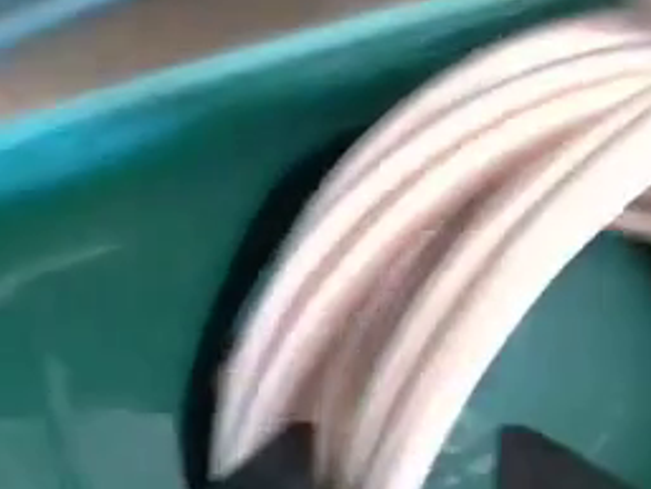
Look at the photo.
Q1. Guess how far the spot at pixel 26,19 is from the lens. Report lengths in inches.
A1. 6.4 inches

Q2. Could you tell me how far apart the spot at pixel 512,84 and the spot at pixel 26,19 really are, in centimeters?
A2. 9.7 centimeters

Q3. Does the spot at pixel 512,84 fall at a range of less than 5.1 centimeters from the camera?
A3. no

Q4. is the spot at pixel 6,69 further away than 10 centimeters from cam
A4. yes

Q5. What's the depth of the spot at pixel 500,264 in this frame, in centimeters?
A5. 10.4 centimeters

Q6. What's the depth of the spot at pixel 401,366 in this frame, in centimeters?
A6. 10.5 centimeters

